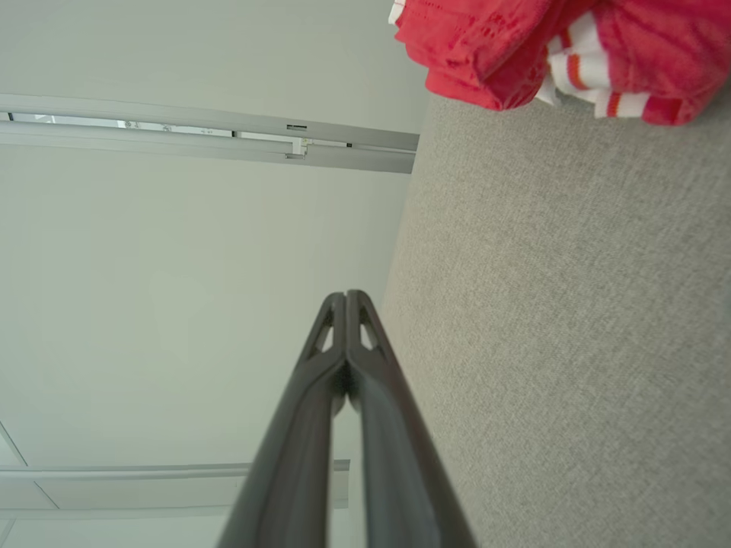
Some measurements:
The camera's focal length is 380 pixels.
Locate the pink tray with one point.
I don't see any pink tray in this image.
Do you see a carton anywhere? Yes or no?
no
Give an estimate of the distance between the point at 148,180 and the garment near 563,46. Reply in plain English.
Around 69.4 cm.
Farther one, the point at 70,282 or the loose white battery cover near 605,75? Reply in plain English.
This photo doesn't show any loose white battery cover.
